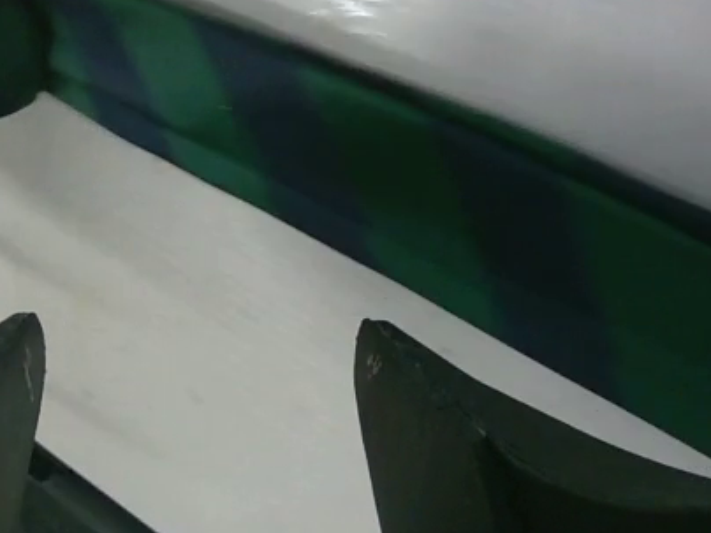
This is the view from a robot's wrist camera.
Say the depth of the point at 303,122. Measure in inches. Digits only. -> 7.0
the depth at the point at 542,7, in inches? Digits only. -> 6.0
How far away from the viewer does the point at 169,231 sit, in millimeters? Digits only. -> 224
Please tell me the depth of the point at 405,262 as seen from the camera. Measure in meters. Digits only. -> 0.188
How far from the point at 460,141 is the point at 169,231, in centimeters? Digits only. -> 9.9
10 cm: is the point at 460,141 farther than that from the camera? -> Yes.
